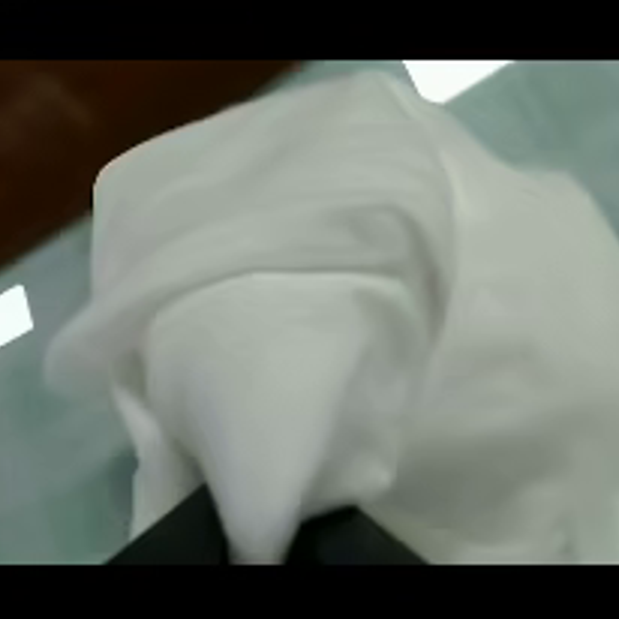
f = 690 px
[request] I want to know how far point (79, 214) is from the camera. In centimetres, please. Number only.
[reply] 45.5
[request] Let me know the depth of point (73, 214). In centimetres, please. Number only.
[reply] 45.7
[request] Taking 50 centimeters as the threshold, is point (103, 536) beyond it from the camera?
[reply] No
[request] What's the depth of point (503, 82) in this frame, in centimetres? Number only.
[reply] 39.1
[request] Tell me the distance from the viewpoint to point (64, 443). In centimetres, please. Number only.
[reply] 39.8
[request] Estimate how far point (79, 214) lies from point (103, 536) in the physical scene. In centimetres, please. Number only.
[reply] 21.1
